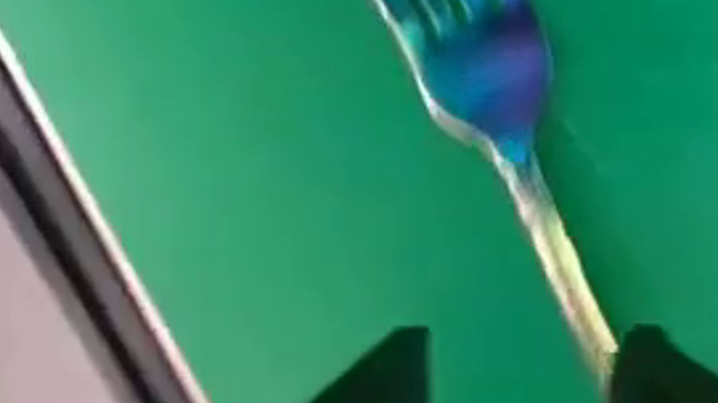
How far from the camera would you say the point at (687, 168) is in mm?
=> 151 mm
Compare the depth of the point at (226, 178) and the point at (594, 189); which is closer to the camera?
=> the point at (594, 189)
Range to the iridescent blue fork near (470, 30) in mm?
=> 157 mm
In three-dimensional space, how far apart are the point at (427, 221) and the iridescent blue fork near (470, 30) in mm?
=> 40 mm
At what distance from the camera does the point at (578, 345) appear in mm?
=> 170 mm
